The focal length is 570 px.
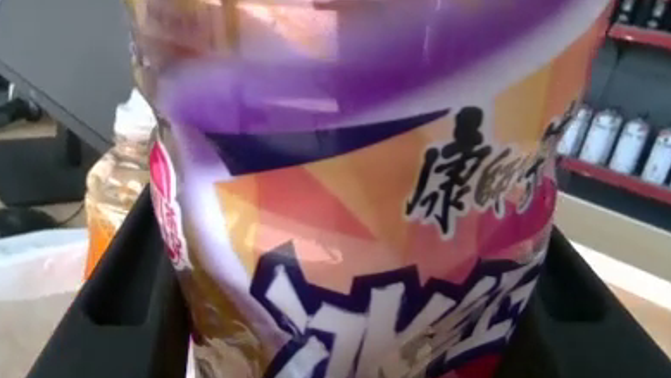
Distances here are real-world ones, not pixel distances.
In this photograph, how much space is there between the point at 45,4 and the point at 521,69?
2.760 ft

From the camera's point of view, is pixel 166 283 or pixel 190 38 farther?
pixel 166 283

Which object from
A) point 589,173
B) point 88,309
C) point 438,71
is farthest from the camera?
point 589,173

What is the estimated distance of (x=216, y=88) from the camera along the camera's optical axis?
0.062 meters

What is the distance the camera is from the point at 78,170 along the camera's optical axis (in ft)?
2.531

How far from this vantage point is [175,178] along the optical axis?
0.073 metres

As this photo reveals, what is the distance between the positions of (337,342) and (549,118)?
3.9 cm

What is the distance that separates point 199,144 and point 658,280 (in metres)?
0.442

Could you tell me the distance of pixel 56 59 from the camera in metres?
0.698

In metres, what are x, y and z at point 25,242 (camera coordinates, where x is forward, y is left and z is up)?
(0.434, 0.255, -0.044)

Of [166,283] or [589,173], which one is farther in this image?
[589,173]

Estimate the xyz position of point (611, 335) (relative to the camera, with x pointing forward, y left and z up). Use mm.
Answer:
(81, -38, -20)

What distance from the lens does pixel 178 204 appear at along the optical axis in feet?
0.244

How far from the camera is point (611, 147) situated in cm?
182.5

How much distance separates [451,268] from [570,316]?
0.028 m

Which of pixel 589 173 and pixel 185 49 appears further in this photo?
pixel 589 173

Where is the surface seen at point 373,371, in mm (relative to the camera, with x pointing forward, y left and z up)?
(78, -5, -25)

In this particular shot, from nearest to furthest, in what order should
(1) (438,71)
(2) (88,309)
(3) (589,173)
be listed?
(1) (438,71), (2) (88,309), (3) (589,173)

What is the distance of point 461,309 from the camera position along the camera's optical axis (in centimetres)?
7.7

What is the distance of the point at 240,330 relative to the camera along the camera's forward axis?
0.259ft

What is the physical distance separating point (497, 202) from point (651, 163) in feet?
6.270

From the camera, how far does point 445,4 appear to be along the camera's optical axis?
0.056m

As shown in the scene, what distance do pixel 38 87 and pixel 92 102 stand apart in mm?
162
